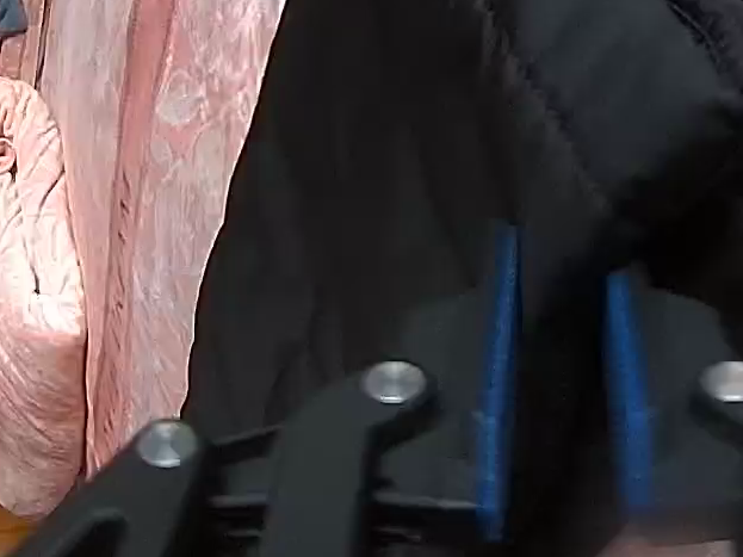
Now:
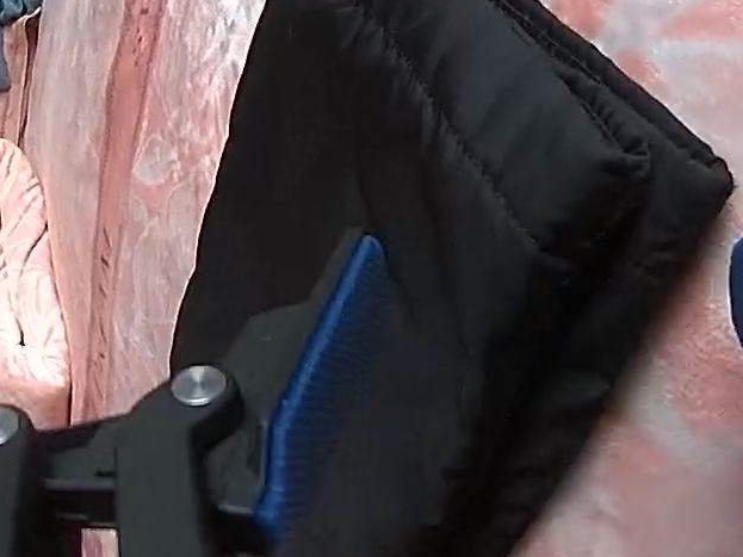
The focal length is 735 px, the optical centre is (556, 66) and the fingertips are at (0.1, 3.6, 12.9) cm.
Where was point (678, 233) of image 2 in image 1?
out of view
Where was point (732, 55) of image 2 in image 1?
out of view
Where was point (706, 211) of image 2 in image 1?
out of view
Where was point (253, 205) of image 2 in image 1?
[294, 144]
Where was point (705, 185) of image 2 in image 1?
out of view
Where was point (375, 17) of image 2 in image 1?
out of view
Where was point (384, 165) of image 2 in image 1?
[438, 95]
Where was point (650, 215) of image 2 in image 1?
out of view
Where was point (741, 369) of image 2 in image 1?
out of view
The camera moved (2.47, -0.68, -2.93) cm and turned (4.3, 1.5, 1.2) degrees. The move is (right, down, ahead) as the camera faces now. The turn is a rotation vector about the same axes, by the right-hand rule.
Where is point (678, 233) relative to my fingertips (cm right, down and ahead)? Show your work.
In image 1: out of view, so can't triangulate
Estimated depth ≈ 14.7 cm
Right of the camera = (x - centre x) × depth / focal length = (678 - 556) × 14.7 / 735 = 2.4 cm
Down from the camera = (y - centre y) × depth / focal length = (233 - 66) × 14.7 / 735 = 3.3 cm
From the fingertips = (right, down, depth) - fingertips = (2.4, 3.3, 14.7) - (0.1, 3.6, 12.9) = (2.3, -0.3, 1.8) cm
Would the fingertips close on that exact spot? no
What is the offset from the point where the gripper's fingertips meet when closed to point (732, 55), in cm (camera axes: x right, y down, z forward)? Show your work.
In image 1: out of view, so can't triangulate
Estimated depth ≈ 15.6 cm
Right of the camera = (x - centre x) × depth / focal length = (732 - 556) × 15.6 / 735 = 3.7 cm
Down from the camera = (y - centre y) × depth / focal length = (55 - 66) × 15.6 / 735 = -0.2 cm
From the fingertips = (right, down, depth) - fingertips = (3.7, -0.2, 15.6) - (0.1, 3.6, 12.9) = (3.6, -3.8, 2.7) cm
Would the fingertips close on that exact spot? no
